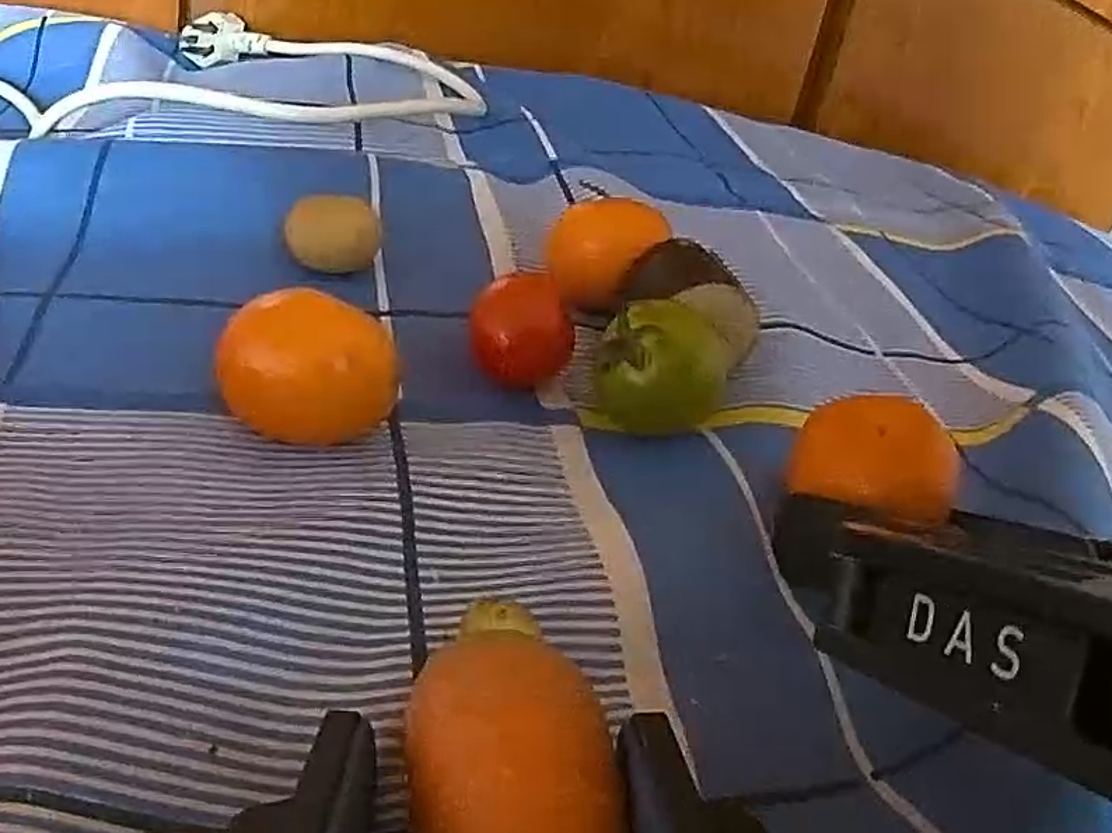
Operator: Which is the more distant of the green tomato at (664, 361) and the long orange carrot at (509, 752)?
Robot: That would be the green tomato.
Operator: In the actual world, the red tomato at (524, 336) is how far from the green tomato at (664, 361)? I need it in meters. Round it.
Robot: I get 0.03 m.
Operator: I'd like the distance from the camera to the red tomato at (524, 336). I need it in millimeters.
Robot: Looks like 206 mm.
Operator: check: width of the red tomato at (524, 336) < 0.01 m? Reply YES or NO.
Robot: NO
